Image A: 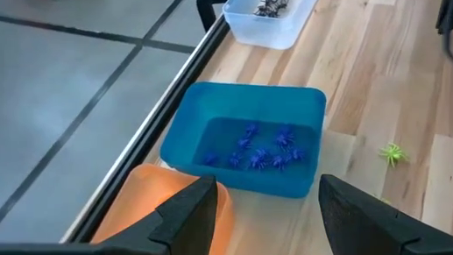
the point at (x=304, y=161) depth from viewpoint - 14.1 inches
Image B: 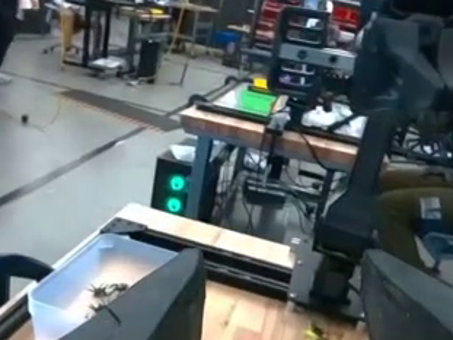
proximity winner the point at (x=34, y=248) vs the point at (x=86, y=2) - The point at (x=34, y=248)
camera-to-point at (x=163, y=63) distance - 252.2 inches
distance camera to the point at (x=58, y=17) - 250.8 inches
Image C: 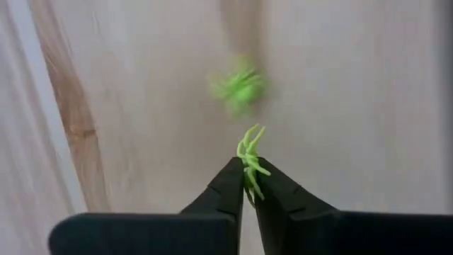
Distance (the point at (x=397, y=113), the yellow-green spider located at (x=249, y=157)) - 4.0 inches
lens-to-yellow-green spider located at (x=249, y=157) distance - 4.1 inches
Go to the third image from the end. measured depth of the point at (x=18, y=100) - 84.5 inches
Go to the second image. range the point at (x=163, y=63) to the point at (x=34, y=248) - 175.2 inches
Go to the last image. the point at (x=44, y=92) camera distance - 4.6 inches
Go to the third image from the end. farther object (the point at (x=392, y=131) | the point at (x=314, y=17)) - The point at (x=314, y=17)
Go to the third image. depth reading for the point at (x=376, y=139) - 5.5 inches
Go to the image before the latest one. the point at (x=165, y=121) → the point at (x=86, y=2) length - 77.8 inches
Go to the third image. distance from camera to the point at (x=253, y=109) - 5.1 inches
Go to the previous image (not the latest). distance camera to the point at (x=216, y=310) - 26.3 inches
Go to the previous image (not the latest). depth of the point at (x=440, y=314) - 2.8 inches
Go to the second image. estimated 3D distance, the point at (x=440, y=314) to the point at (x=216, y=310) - 24.6 inches
